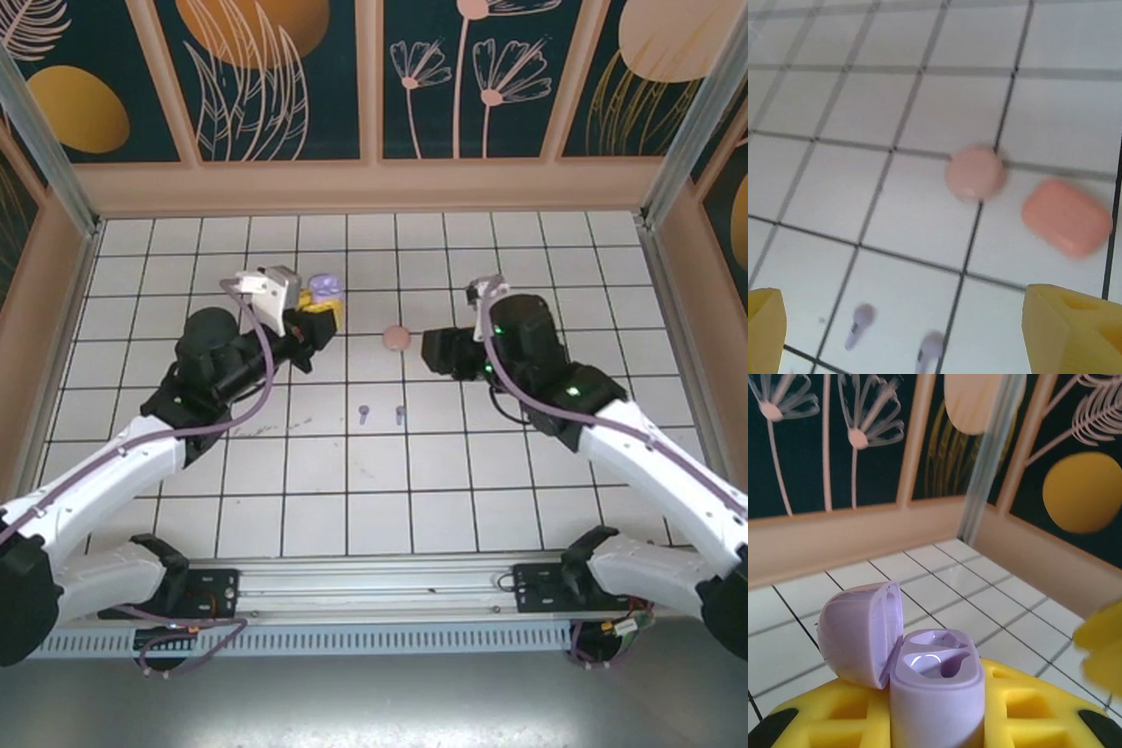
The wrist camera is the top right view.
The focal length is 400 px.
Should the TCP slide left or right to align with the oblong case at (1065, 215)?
The answer is right.
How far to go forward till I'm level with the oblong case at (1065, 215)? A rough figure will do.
Approximately 170 millimetres.
